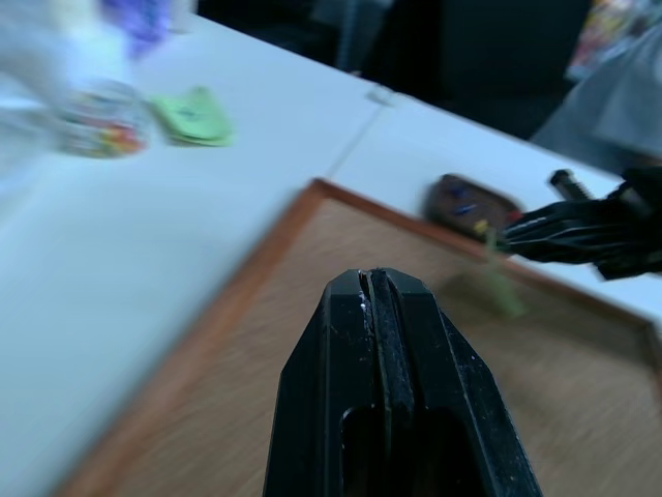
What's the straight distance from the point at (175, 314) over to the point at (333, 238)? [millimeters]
122 millimeters
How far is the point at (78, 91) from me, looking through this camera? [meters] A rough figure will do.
0.31 meters
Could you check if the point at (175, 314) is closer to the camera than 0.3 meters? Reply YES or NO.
YES
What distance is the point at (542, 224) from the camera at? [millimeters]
230 millimeters
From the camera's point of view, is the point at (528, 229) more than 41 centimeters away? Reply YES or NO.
NO
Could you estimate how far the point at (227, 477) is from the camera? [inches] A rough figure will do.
7 inches
